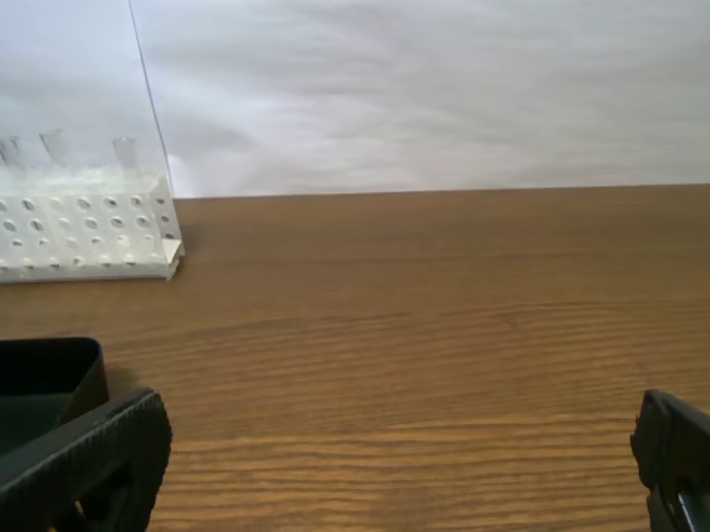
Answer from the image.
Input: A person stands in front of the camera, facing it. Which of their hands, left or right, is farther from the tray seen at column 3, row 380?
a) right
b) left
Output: b
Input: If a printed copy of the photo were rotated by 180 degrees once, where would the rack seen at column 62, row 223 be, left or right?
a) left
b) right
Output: b
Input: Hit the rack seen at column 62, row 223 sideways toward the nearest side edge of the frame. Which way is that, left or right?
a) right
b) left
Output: b
